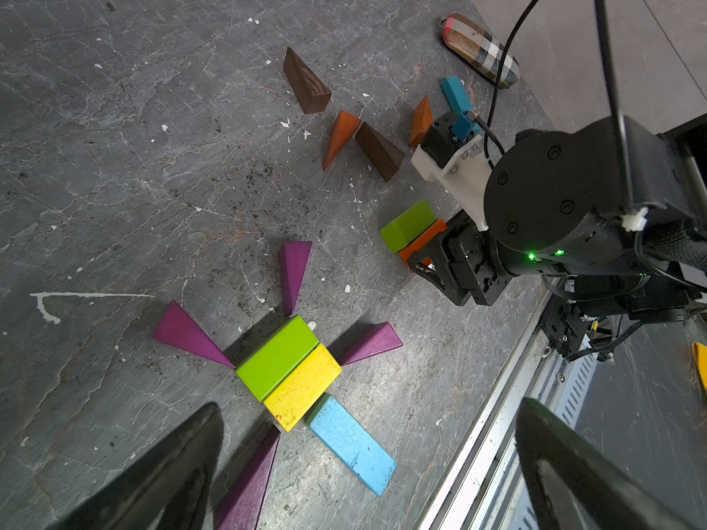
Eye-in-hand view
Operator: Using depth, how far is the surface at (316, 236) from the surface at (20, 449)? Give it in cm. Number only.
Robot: 24
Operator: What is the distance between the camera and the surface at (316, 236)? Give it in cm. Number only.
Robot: 31
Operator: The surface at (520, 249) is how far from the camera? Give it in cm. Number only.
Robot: 15
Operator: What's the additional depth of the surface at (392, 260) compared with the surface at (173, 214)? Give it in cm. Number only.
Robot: 8
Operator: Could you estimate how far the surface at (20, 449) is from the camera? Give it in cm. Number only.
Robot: 20
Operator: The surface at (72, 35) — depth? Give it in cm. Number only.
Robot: 26
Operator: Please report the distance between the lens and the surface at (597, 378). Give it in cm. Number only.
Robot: 43
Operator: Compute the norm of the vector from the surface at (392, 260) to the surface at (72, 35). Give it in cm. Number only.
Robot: 35
